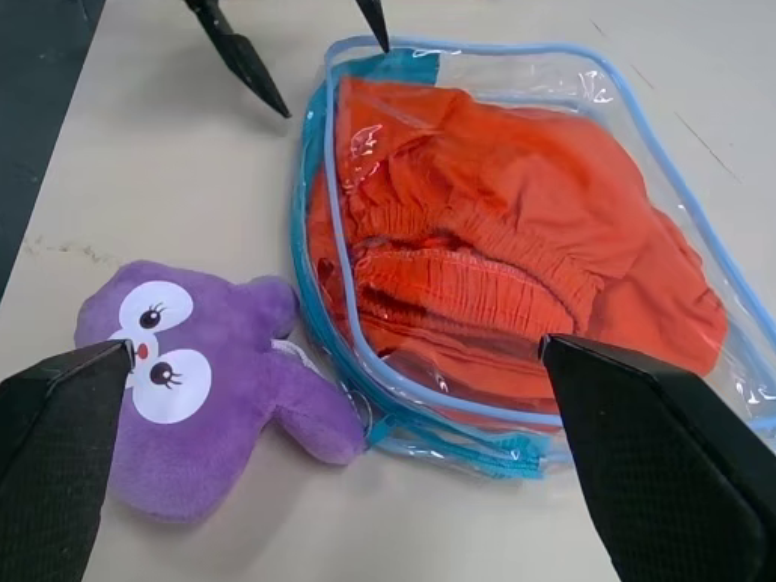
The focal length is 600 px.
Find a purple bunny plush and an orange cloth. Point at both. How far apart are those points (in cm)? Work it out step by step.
Purple bunny plush: pixel (211, 380), depth ≈ 19.2 cm
Orange cloth: pixel (502, 226), depth ≈ 23.7 cm
Offset in the image plane ≈ 12.1 cm
Depth offset = 23.7 - 19.2 = 4.5 cm
Straight-line distance = sqrt(offset in the image plane^2 + depth offset^2) = sqrt(12.1^2 + 4.5^2) = 12.9 cm
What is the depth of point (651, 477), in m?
0.072
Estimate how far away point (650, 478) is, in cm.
7.3
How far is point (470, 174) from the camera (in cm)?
25.5
